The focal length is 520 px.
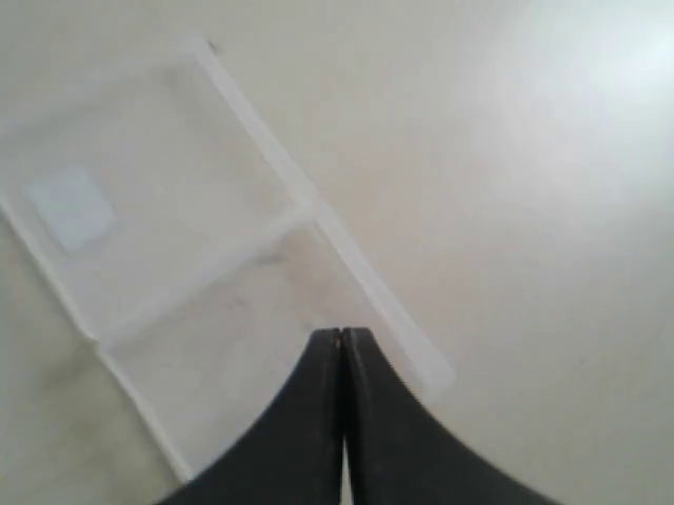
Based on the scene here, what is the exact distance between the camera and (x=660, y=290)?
0.30m

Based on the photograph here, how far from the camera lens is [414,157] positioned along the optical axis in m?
0.29

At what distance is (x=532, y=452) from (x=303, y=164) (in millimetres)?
178

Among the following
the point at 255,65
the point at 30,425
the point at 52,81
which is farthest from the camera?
the point at 255,65

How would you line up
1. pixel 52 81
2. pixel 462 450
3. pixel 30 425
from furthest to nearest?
pixel 52 81 > pixel 30 425 > pixel 462 450

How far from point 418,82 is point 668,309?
19.3 centimetres

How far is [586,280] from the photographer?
28.9 cm

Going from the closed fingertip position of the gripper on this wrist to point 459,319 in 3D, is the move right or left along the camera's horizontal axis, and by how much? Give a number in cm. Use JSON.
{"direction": "right", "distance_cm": 6.1}

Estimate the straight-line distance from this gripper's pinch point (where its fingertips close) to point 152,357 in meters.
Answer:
0.12

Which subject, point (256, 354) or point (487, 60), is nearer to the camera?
point (256, 354)

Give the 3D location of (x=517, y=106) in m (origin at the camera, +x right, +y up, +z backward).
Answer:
(0.112, 0.075, -0.320)

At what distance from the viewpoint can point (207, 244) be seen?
0.24 metres

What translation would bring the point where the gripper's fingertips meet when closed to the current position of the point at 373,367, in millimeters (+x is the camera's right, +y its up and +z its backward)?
(5, 6, 24)

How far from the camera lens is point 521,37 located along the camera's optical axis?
342mm

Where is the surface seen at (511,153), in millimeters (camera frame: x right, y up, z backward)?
(104, 45, -307)

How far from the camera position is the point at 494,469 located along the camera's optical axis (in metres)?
0.07

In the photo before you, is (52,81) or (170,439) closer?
(170,439)

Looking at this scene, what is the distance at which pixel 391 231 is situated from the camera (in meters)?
0.27

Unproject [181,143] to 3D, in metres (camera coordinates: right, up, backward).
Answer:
(-0.075, 0.042, -0.253)

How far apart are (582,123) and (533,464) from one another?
0.21m

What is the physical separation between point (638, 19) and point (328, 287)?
1.048 feet

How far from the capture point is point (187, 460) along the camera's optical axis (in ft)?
0.67

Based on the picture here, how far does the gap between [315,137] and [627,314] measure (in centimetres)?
19.7

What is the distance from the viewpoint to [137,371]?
0.21m

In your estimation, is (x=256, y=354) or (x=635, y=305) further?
(x=635, y=305)

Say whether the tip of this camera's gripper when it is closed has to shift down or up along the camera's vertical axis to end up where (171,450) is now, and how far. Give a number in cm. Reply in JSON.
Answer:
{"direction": "down", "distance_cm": 5.5}

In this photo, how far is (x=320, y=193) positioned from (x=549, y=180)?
0.14 m
